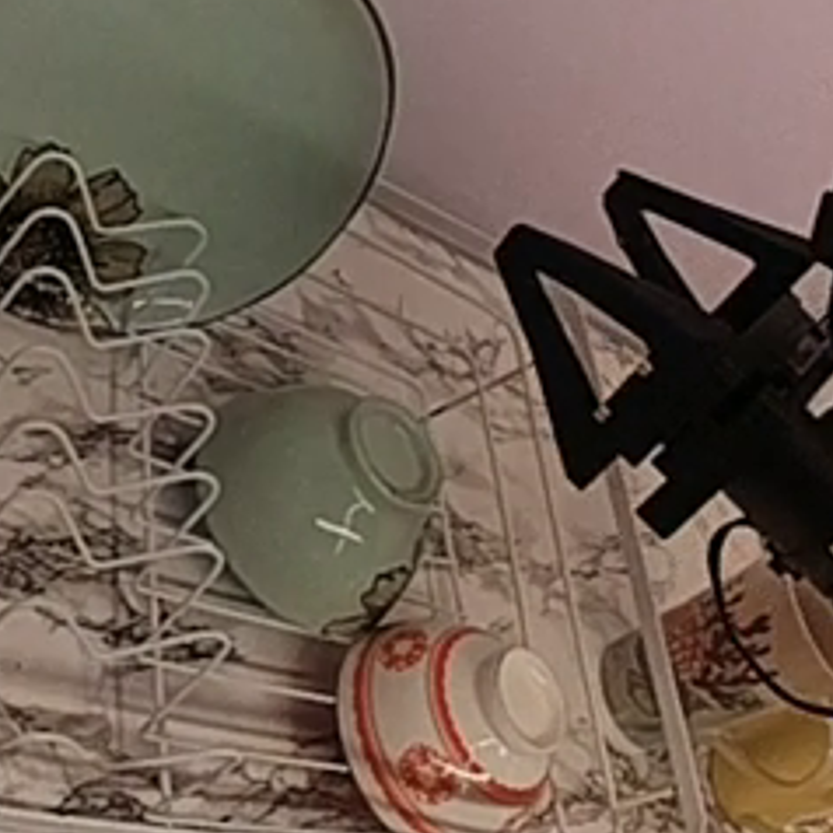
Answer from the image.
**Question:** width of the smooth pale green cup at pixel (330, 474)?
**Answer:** 97 mm

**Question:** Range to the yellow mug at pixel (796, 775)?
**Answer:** 616 mm

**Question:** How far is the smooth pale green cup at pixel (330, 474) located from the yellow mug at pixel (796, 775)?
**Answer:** 334 mm

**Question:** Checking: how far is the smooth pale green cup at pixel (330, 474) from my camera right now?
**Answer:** 472 mm

